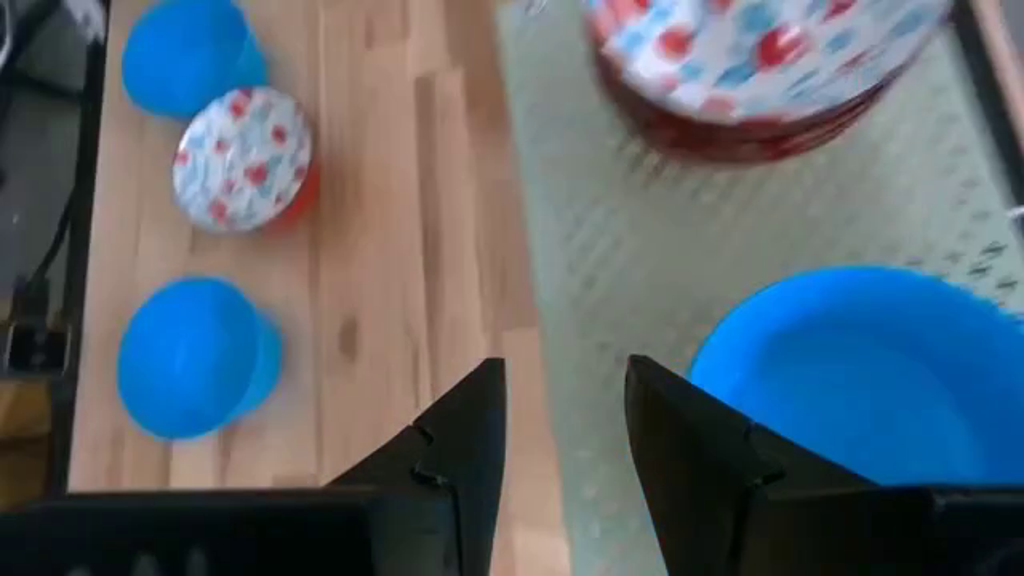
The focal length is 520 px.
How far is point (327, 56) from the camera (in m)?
0.472
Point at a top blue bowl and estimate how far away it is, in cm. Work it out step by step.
Pixel: (194, 58)
Opposite edges: (123, 84), (247, 27)
Span in pixels = sqrt((247 - 123)^2 + (84 - 27)^2) = 136 px
Actual span ≈ 11.5 cm
Distance from the camera = focal length * actual span / span in pixels = 520 * 11.5 / 136 = 44.0 cm
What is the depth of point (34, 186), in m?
0.492
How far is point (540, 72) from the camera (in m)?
0.435
